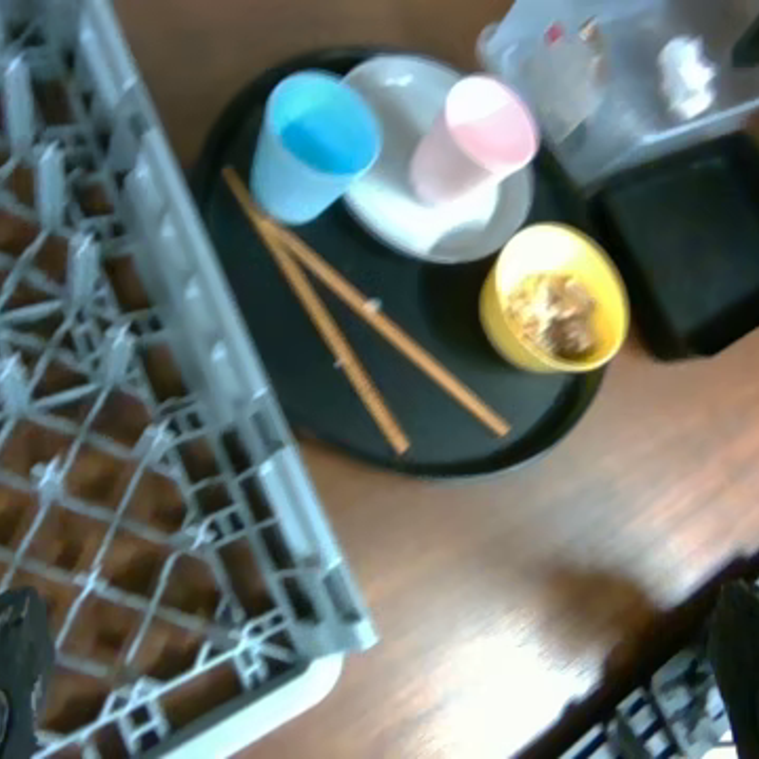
Find the bowl @ (x=549, y=249) in the image. Is the blue cup @ (x=321, y=129) to the right or left of it?
=> Left
Which way across the photo must the round tray @ (x=422, y=292) be dragged so that it reaches the bowl @ (x=549, y=249)? Answer right or left.
=> Right
Robot gripper fingers open to 70 millimetres: is the blue cup @ (x=321, y=129) narrow enough to fit between them? (Y/N)
=> N
Should the blue cup @ (x=321, y=129) go down or up in the frame in order to reach the round tray @ (x=422, y=292)?
=> Down
Should the blue cup @ (x=321, y=129) go down or up in the frame in order to reach the bowl @ (x=549, y=249)?
=> Down
